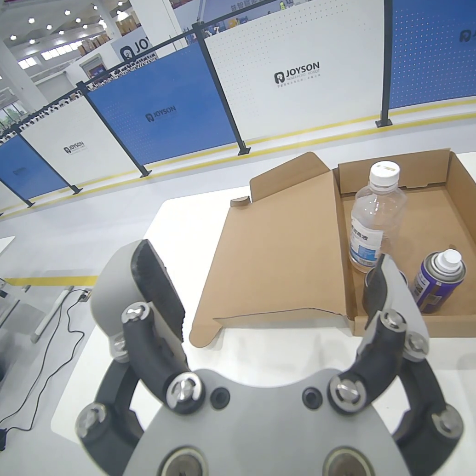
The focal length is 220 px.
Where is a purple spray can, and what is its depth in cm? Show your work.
Pixel: (438, 279)
Endpoints: (420, 265), (451, 292)
Size in pixels = sqrt((451 - 420)**2 + (292 - 265)**2) = 41 px
Physical size ~ 4.5 cm
Distance = focal length * physical size / size in pixels = 220 * 4.5 / 41 = 24.1 cm
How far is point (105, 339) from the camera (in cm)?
43.1
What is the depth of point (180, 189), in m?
2.333
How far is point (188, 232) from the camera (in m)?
0.561
